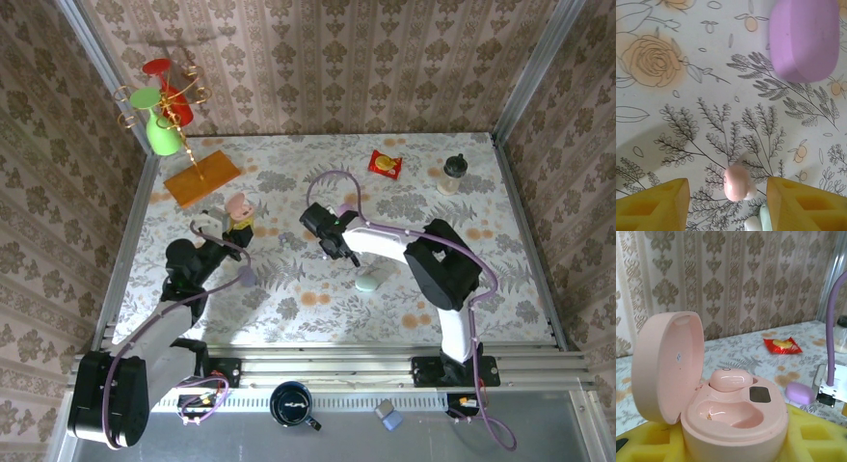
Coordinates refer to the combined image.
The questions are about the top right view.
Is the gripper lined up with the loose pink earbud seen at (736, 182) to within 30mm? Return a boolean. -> True
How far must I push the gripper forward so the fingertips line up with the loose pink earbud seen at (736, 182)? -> 15mm
